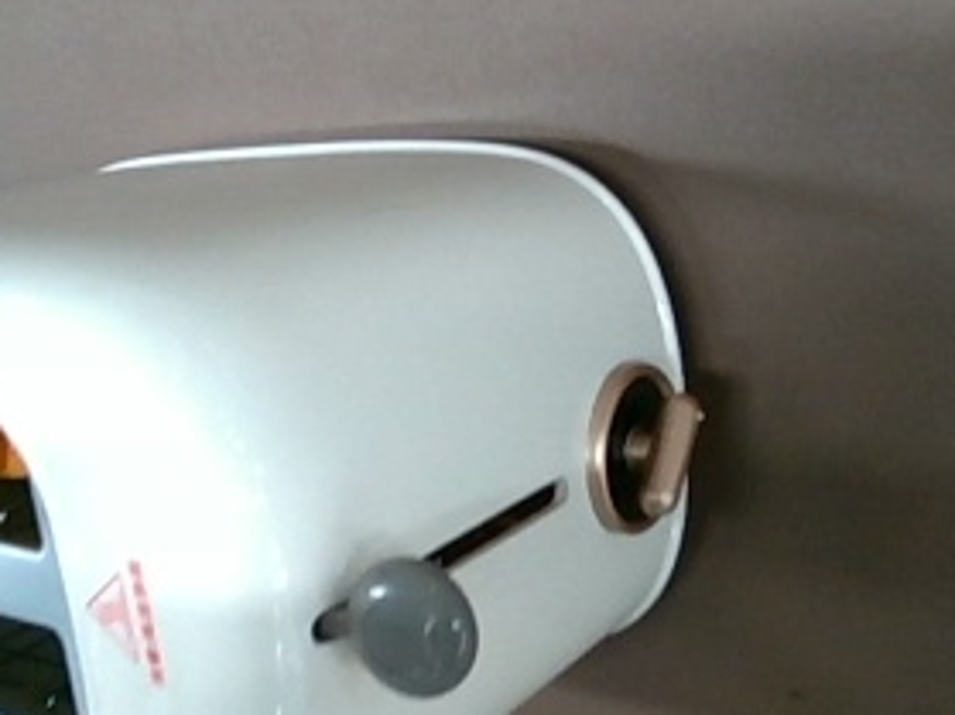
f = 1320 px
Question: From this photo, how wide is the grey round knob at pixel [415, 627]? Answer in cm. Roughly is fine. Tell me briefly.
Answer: The grey round knob at pixel [415, 627]: about 2 centimeters.

